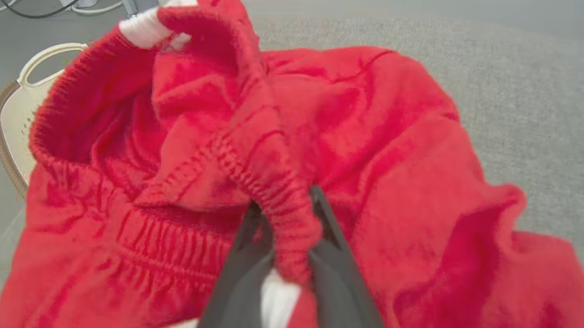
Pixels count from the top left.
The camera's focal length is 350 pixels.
Q1. What depth does the camera see the surface at x=553, y=66 at? In metres, please.
A1. 0.186 m.

Q2. How far off is the surface at x=550, y=126 from whoever took this picture? In metres, please.
A2. 0.160 m.

Q3. Guess how far the surface at x=559, y=83 is from the lens. In metres, please.
A3. 0.177 m.

Q4. Tell me the distance from the viewpoint to the surface at x=13, y=20. In metres, please.
A4. 0.941 m.

Q5. Of the surface at x=447, y=73 and the surface at x=350, y=36, is the latter farther from the camera?
A5. Yep.

Q6. From where this photo was taken, how far away is the surface at x=432, y=57? In metres, please.
A6. 0.199 m.

